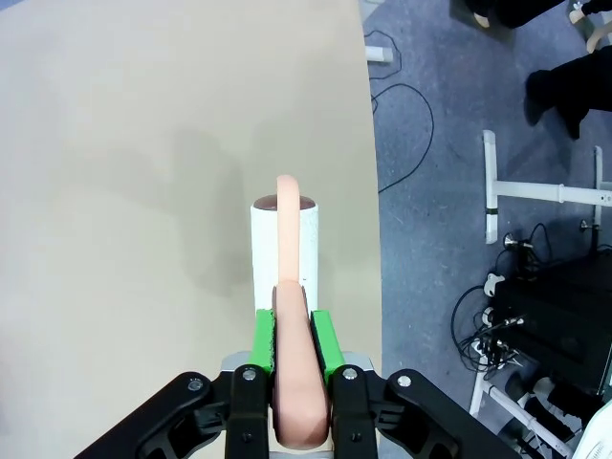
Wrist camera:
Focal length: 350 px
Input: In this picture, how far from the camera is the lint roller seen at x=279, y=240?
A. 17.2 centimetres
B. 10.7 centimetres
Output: A
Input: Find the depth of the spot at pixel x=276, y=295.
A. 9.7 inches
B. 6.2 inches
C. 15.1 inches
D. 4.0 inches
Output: B
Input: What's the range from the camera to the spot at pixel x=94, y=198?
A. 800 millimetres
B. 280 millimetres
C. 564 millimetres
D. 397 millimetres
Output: B
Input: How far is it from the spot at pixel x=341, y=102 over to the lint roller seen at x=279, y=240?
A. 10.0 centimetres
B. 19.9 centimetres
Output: B
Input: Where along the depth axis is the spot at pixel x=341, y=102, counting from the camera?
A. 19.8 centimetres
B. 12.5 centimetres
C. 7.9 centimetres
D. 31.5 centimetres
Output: D
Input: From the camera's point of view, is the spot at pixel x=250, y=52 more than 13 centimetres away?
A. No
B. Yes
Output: B
